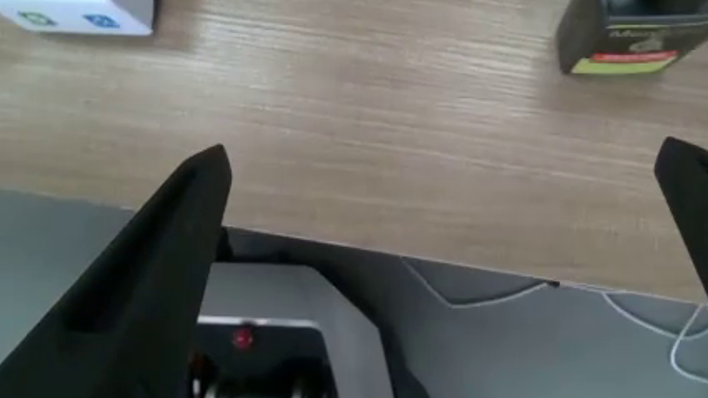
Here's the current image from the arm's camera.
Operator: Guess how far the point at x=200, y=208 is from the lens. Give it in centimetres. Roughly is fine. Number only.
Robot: 11
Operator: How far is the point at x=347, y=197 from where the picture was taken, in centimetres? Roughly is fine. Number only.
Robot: 35
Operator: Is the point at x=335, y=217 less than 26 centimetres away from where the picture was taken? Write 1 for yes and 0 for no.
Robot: 0
